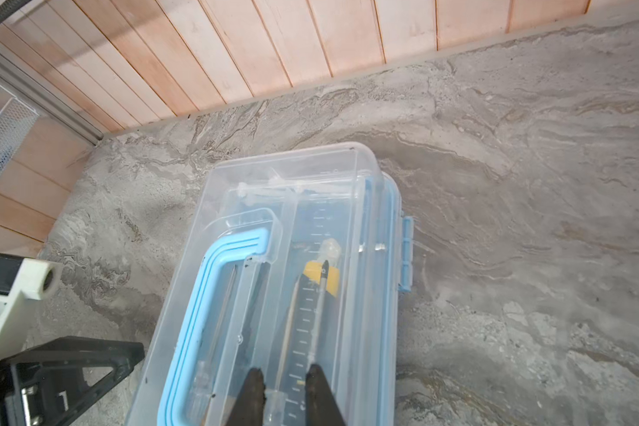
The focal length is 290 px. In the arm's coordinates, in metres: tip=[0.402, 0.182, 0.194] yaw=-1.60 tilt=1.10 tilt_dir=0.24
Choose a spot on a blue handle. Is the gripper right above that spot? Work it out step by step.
Blue handle: pixel (193, 321)
Where the gripper would land: (338, 392)
Gap right in the picture ≈ -0.090 m
Gap up in the picture ≈ 0.040 m
Picture right, in the arm's axes = (cos(yaw), sin(yaw)) = (cos(-1.60), sin(-1.60)) = (-0.029, -1.000)
Picture up, in the arm's axes = (-sin(yaw), cos(yaw)) = (1.000, -0.029)
Move = gap right × picture right + gap up × picture up = -0.090 × (-0.029, -1.000) + 0.040 × (1.000, -0.029) = (0.043, 0.089) m
Goal = tip + move = (0.402, 0.182) + (0.043, 0.089) = (0.445, 0.271) m
Length of the move = √(0.043² + 0.089²) = 0.099 m
Lined up (within 0.02 m)? 0.099 ≥ 0.02, so no
